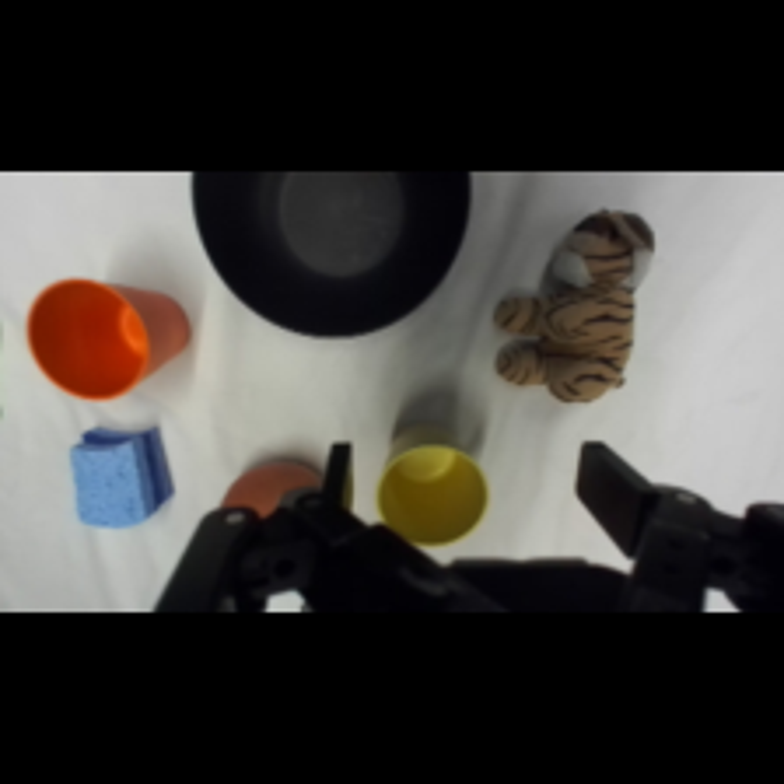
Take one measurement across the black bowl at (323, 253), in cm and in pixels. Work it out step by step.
Real size ≈ 16.2 cm
Opposite edges: (211, 253), (456, 253)
Size in pixels = 456 - 211 = 245 px
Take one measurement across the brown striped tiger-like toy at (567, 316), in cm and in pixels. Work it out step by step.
Real size ≈ 11.9 cm
Opposite edges: (551, 390), (589, 219)
Size in pixels = sqrt((589 - 551)^2 + (390 - 219)^2) = 175 px
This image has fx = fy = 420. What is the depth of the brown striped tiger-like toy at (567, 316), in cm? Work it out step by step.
Distance from the camera = focal length * real size / size in pixels = 420 * 11.9 / 175 = 28.6 cm
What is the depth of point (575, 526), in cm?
38.8
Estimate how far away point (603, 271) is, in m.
0.283
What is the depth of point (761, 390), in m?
0.354
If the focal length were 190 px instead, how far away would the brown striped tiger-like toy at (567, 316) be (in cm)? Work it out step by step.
Distance from the camera = focal length * real size / size in pixels = 190 * 11.9 / 175 = 12.9 cm
